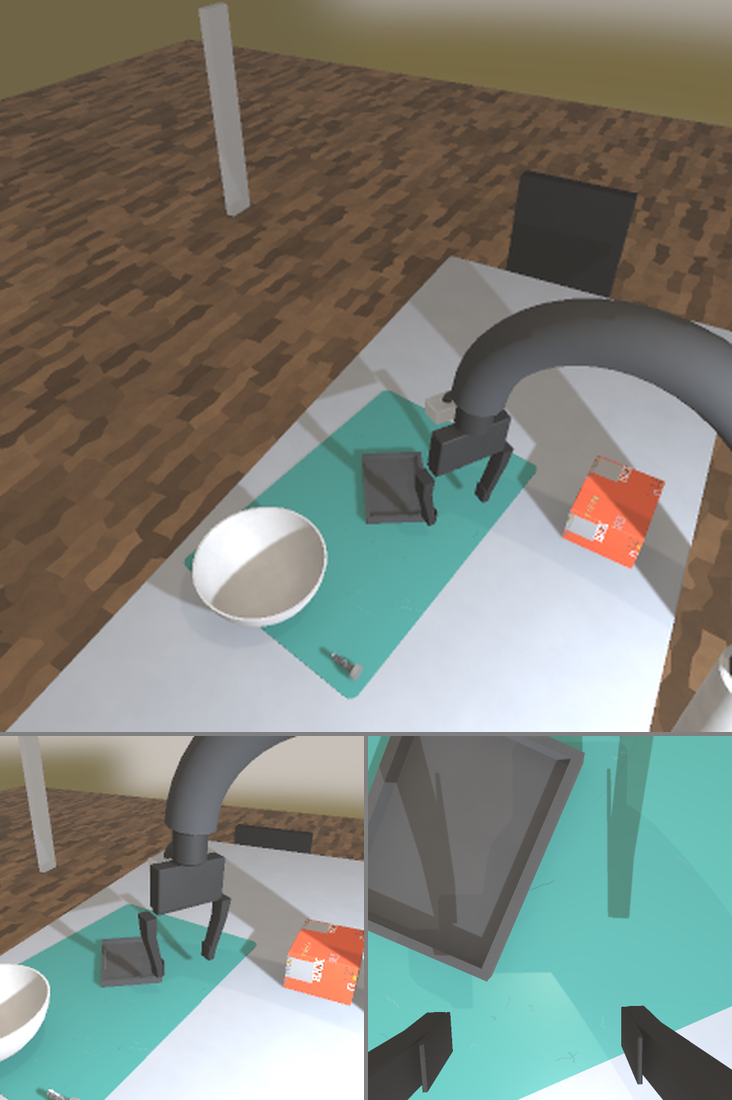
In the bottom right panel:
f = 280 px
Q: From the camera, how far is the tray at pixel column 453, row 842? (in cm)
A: ~15.8 cm
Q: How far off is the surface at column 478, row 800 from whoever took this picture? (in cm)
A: ~15.6 cm
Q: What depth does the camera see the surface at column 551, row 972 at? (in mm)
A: ~164 mm
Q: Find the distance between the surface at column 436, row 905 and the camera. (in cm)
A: ~16.1 cm
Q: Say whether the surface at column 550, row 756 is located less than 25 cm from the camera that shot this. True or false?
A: True
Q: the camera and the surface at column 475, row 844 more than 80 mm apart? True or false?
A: True
